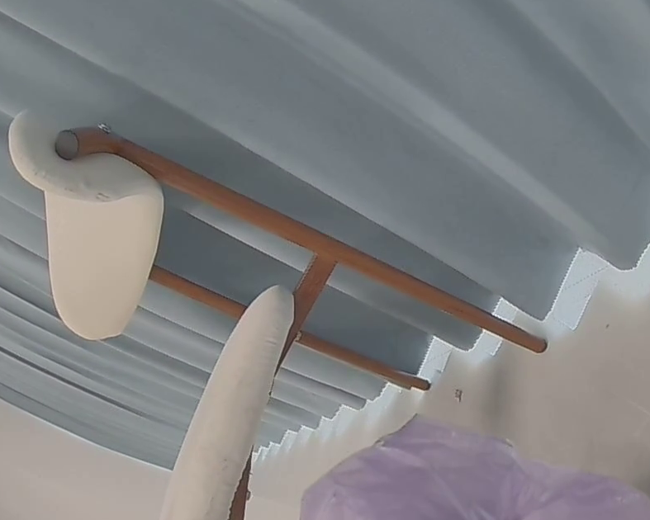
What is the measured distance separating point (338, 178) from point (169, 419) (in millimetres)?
1718

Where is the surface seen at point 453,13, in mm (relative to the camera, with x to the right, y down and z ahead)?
(114, -255, 398)

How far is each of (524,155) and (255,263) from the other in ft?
1.759

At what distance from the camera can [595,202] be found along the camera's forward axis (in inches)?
18.39

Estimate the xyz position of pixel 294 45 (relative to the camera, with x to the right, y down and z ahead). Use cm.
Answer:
(-4.9, -26.1, 52.3)

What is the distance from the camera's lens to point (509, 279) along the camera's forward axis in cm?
62.7

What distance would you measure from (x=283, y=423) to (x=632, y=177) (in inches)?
53.59

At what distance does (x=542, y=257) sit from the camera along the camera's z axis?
2.050 ft

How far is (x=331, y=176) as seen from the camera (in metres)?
0.560

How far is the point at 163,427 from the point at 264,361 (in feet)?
6.250

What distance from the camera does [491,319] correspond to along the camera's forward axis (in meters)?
0.636

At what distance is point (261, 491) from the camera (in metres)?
1.720

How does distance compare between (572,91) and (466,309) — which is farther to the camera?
(466,309)

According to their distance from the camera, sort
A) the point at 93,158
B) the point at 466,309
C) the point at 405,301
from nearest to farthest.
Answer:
1. the point at 93,158
2. the point at 466,309
3. the point at 405,301

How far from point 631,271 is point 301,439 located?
4.250ft

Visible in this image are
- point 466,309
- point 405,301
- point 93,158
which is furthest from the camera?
point 405,301

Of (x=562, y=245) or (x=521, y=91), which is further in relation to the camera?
(x=562, y=245)

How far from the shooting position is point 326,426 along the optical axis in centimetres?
135.8

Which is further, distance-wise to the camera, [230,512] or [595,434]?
[595,434]

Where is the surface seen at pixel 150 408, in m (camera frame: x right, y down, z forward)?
(-0.776, 0.610, 1.834)

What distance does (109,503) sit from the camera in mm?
2980

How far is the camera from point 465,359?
856 mm

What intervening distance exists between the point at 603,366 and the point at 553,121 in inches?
14.11
